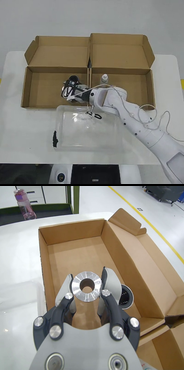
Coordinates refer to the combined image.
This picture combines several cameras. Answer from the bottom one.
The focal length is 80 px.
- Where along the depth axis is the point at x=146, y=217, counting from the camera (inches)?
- Looks like 64.8 in.
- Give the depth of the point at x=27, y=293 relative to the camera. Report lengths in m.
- Looks like 0.216 m.
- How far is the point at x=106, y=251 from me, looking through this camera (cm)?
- 29.6 cm, roughly.
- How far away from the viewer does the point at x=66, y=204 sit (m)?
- 0.659 m or so.
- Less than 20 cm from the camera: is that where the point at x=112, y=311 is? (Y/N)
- Y
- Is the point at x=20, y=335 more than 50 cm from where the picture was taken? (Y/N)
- N
